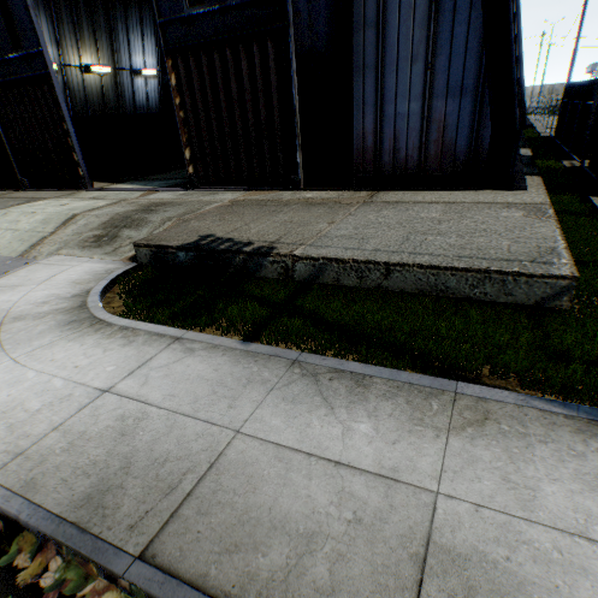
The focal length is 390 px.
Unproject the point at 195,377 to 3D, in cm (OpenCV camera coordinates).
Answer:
(-126, 97, 461)

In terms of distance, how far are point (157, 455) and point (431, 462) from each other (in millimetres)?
2490

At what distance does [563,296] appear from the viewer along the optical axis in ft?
17.8

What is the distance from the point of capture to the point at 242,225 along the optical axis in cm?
926

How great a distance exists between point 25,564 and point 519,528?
3.71 metres

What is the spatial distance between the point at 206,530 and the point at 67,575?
3.50ft

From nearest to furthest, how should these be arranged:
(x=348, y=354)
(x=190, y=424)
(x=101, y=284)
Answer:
(x=190, y=424) → (x=348, y=354) → (x=101, y=284)

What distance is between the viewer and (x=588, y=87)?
1787cm

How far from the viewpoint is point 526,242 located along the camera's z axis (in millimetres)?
6635

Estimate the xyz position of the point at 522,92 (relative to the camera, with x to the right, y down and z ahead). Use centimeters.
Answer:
(526, -481, 952)

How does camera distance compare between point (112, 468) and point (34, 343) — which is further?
point (34, 343)

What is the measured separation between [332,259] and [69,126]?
15.1 meters

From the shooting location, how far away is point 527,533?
2.59 meters

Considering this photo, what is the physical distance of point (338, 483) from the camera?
308 cm

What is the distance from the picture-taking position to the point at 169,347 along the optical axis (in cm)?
533

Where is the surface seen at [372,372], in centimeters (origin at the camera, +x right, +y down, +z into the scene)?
(85, 87, 444)

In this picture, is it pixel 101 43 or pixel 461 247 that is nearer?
pixel 461 247

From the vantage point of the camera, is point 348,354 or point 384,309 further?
point 384,309

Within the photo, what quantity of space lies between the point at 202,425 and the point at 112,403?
1214mm

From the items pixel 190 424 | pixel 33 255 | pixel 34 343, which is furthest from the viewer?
pixel 33 255

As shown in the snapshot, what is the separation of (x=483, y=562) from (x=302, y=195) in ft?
35.8

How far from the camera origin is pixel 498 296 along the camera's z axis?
19.0 ft

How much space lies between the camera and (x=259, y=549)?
2620 millimetres
